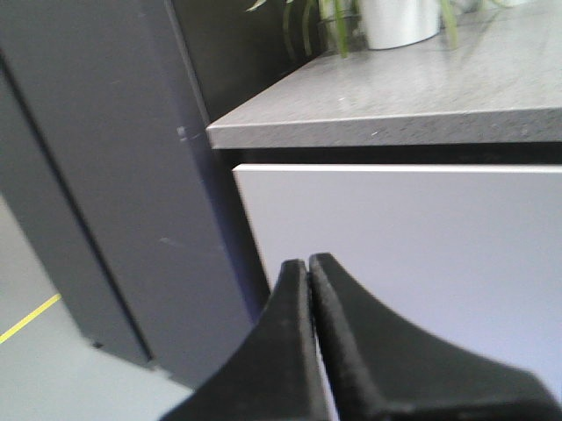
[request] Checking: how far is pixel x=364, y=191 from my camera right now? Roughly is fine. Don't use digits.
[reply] fifty-eight centimetres
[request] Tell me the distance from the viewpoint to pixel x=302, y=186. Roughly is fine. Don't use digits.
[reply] sixty-three centimetres
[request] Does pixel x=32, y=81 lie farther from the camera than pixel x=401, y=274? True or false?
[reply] true
